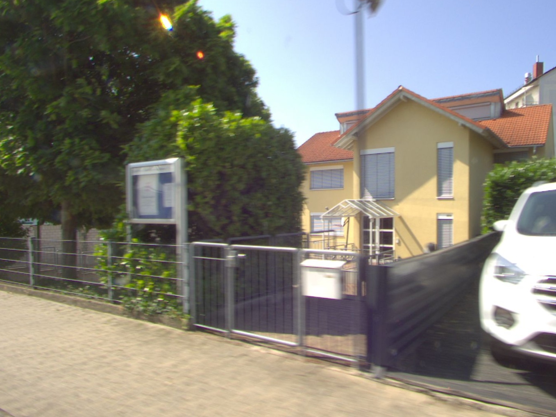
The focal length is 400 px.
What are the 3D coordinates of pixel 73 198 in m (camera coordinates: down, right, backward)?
(-0.17, -3.67, -7.80)

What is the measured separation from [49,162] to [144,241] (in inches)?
100

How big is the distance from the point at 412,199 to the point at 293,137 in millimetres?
13490

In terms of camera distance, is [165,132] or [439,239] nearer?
[165,132]

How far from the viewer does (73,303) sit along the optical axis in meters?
6.67

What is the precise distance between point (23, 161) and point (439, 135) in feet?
52.9

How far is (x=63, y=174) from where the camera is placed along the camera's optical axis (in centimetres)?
740

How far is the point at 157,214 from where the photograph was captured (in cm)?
559

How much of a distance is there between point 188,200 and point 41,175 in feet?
11.0

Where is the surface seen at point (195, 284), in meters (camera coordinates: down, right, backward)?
(0.89, -1.00, -5.05)

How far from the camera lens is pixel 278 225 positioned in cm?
641

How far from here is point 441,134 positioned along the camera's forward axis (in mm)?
18048

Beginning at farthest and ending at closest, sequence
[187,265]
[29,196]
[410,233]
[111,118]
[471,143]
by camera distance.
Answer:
[410,233], [471,143], [29,196], [111,118], [187,265]

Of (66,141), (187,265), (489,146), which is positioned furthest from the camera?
(489,146)

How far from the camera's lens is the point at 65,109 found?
671 centimetres

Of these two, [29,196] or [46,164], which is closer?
[46,164]

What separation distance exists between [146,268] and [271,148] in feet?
8.06

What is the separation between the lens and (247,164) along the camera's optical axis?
5.94m

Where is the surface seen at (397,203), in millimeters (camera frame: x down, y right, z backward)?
(-250, 5918, -19405)

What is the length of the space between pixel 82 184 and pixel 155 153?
1846mm

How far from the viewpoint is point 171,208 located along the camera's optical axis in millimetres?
5425

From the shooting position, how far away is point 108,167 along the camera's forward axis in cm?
693

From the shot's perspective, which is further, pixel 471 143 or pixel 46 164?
pixel 471 143
